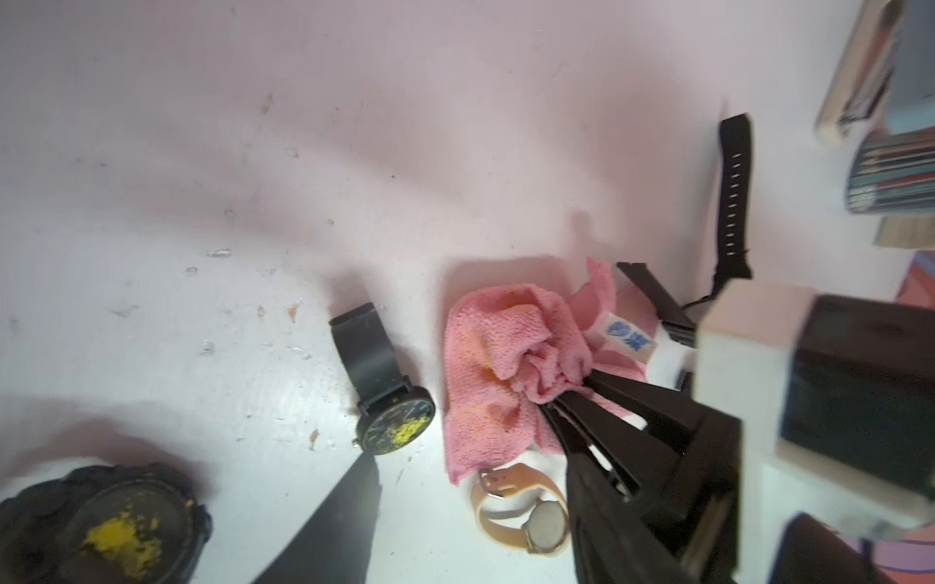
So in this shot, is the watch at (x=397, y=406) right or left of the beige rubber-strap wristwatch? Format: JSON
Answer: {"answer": "left"}
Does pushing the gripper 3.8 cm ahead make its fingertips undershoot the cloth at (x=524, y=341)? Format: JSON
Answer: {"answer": true}
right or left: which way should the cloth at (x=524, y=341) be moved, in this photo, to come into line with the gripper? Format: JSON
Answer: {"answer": "left"}
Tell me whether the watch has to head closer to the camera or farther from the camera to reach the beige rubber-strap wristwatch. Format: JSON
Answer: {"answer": "farther"}
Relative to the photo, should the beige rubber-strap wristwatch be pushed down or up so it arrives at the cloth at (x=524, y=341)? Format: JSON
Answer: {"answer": "up"}
